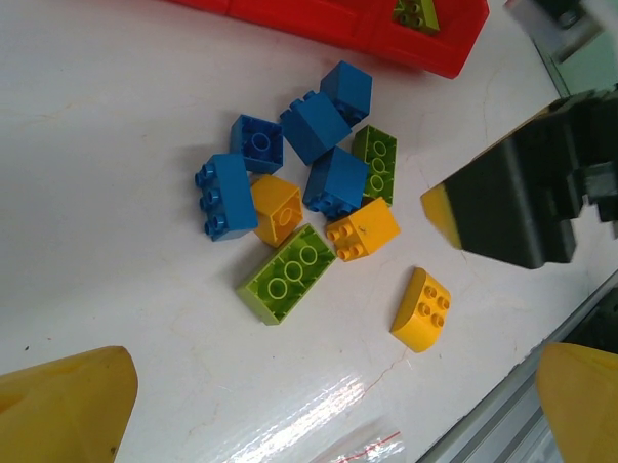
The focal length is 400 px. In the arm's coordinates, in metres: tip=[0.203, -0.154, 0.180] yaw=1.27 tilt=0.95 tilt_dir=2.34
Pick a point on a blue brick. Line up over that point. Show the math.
Blue brick: pixel (221, 178)
Where the gripper would land: (171, 364)
Error right in the picture ≈ 0.010 m
Error up in the picture ≈ 0.104 m
Picture right, in the arm's axes = (cos(yaw), sin(yaw)) = (cos(1.27), sin(1.27)) = (0.296, 0.955)
Picture up, in the arm's axes = (-sin(yaw), cos(yaw)) = (-0.955, 0.296)
Move = error right × picture right + error up × picture up = 0.010 × (0.296, 0.955) + 0.104 × (-0.955, 0.296) = (-0.096, 0.040) m
Target = tip + move = (0.203, -0.154) + (-0.096, 0.040) = (0.107, -0.114) m
Length of the move = √((-0.096)² + 0.040²) = 0.104 m
Lined up already (within 0.02 m)? 0.104 ≥ 0.02, so no
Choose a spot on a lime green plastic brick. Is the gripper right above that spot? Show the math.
Lime green plastic brick: pixel (272, 293)
Where the gripper would land: (171, 364)
Error right in the picture ≈ 0.054 m
Error up in the picture ≈ 0.043 m
Picture right, in the arm's axes = (cos(yaw), sin(yaw)) = (cos(1.27), sin(1.27)) = (0.296, 0.955)
Picture up, in the arm's axes = (-sin(yaw), cos(yaw)) = (-0.955, 0.296)
Move = error right × picture right + error up × picture up = 0.054 × (0.296, 0.955) + 0.043 × (-0.955, 0.296) = (-0.025, 0.064) m
Target = tip + move = (0.203, -0.154) + (-0.025, 0.064) = (0.178, -0.090) m
Length of the move = √((-0.025)² + 0.064²) = 0.069 m
Lined up (within 0.02 m)? 0.069 ≥ 0.02, so no
